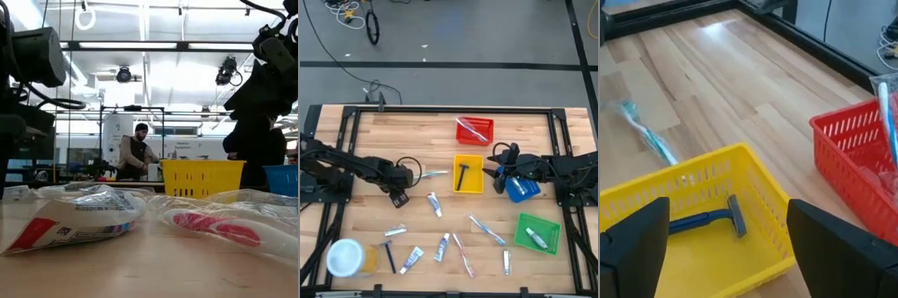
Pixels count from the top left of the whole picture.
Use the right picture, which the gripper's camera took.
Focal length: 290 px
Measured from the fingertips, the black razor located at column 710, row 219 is 147 mm away.
